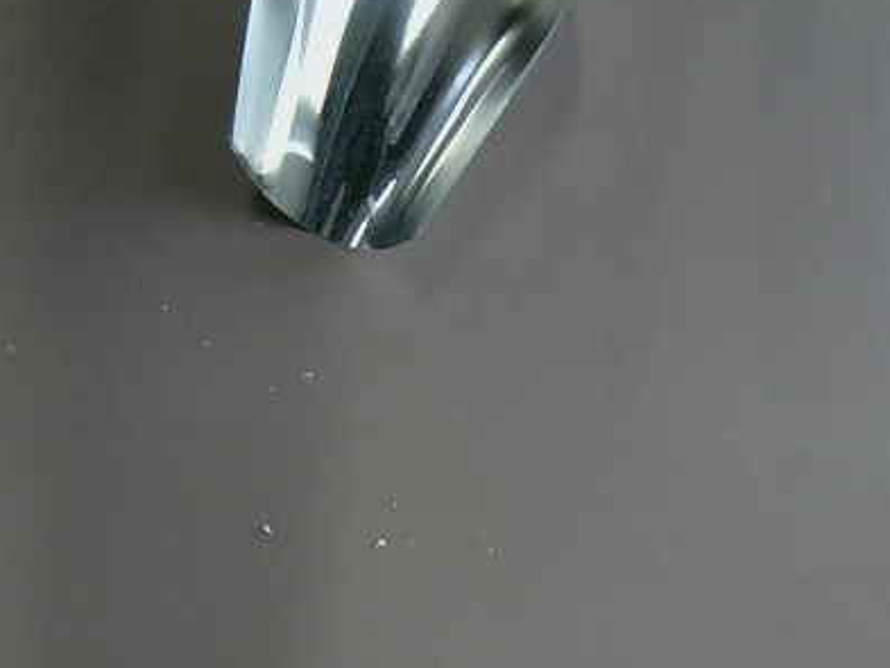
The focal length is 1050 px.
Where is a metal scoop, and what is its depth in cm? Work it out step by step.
Position in the image: (397, 26)
Edges: (244, 47), (515, 89)
Size in pixels = √((515 - 244)² + (89 - 47)²) = 274 px
Physical size ≈ 8.6 cm
Distance from the camera = focal length × physical size / size in pixels = 1050 × 8.6 / 274 = 33.0 cm
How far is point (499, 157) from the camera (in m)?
0.359
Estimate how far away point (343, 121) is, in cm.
33.9
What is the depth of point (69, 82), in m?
0.355
